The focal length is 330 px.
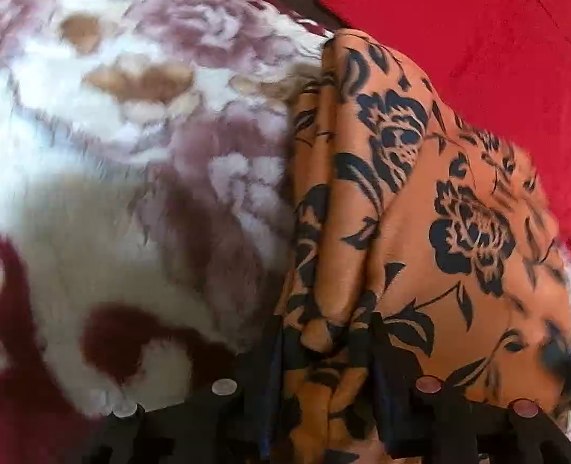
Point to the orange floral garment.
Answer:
(428,205)

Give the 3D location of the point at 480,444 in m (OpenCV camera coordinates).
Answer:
(0.046, 0.052, 0.057)

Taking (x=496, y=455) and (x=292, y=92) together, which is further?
(x=292, y=92)

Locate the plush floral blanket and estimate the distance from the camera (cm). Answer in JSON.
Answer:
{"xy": [81, 115], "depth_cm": 10.9}

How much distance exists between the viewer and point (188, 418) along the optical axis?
65mm

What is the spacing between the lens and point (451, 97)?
371 mm

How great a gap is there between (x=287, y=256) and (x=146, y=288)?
54 millimetres

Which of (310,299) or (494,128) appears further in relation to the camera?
(494,128)

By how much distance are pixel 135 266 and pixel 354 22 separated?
1.157ft

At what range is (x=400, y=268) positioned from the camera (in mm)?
118

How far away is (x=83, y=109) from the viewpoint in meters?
0.11

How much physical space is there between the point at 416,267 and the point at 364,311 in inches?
1.37

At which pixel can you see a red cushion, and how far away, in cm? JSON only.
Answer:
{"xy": [498, 34], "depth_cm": 32.6}

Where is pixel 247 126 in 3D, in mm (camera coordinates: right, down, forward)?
(-19, -49, 149)

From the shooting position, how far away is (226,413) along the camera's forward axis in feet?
0.23

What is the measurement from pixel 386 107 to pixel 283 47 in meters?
0.10

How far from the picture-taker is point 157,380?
8.4 centimetres

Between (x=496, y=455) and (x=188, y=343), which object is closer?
(x=496, y=455)

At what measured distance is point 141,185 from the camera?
0.359ft

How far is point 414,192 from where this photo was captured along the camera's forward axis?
137mm
